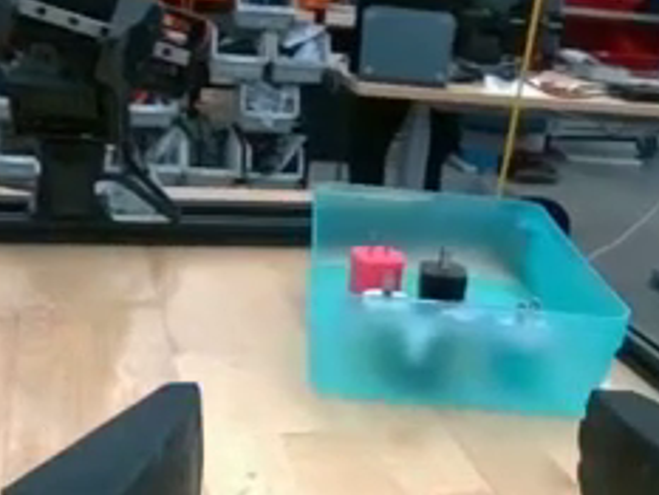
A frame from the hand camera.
| the spot at pixel (369, 26) distance to camera (metres) | 2.26 |
| farther of the spot at pixel (453, 145) and the spot at pixel (270, 442) | spot at pixel (453, 145) |
| depth reading for the spot at pixel (575, 35) (metres) | 4.05 |
| the spot at pixel (439, 4) depth estimate (metres) | 2.35 |
| camera depth of the spot at pixel (125, 24) (metres) | 0.55 |
| viewer distance to the spot at pixel (145, 120) (metres) | 2.19 |
| spatial distance the spot at pixel (453, 145) to the spot at pixel (369, 26) (metres) | 0.72 |
